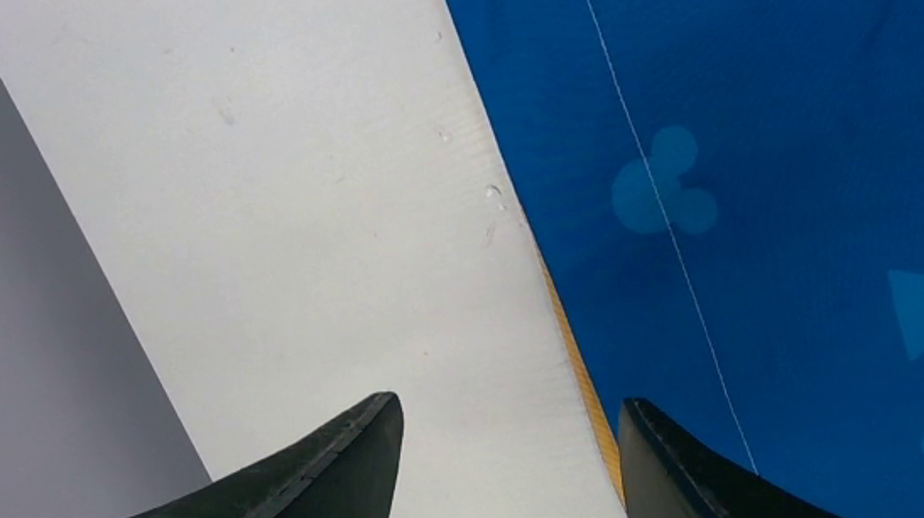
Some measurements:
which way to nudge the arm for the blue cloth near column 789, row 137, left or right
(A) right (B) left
(A) right
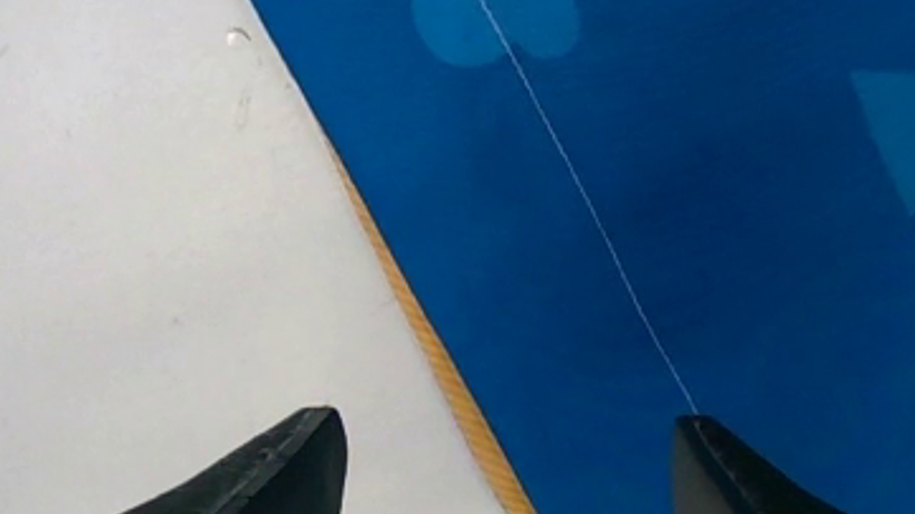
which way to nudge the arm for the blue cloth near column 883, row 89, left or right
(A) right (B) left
(A) right
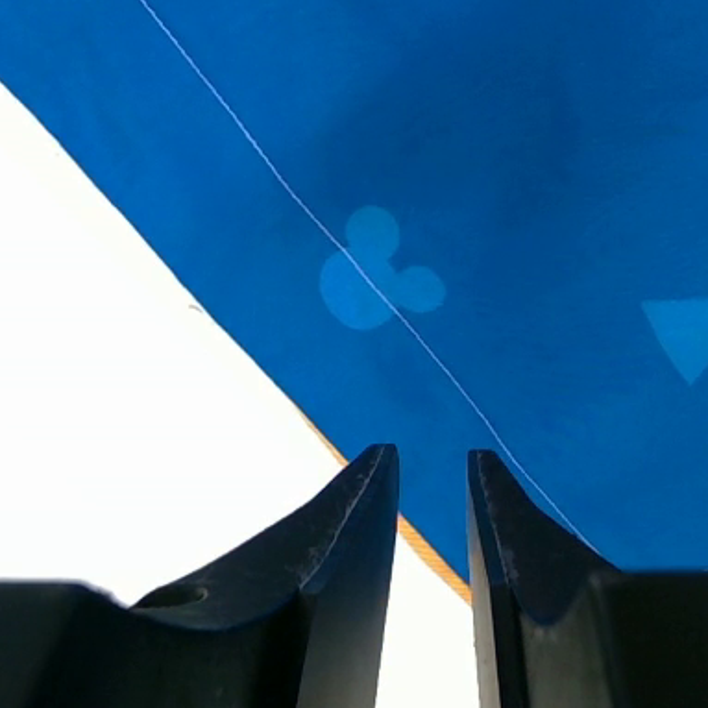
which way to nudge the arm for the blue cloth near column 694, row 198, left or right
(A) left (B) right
(B) right
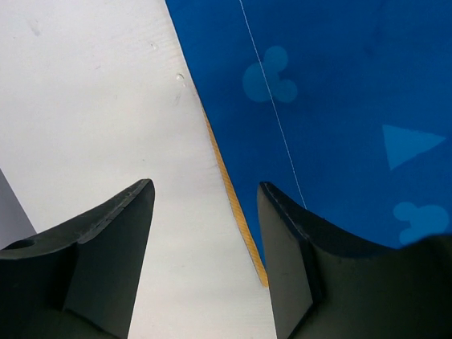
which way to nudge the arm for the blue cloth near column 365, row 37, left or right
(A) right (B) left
(A) right
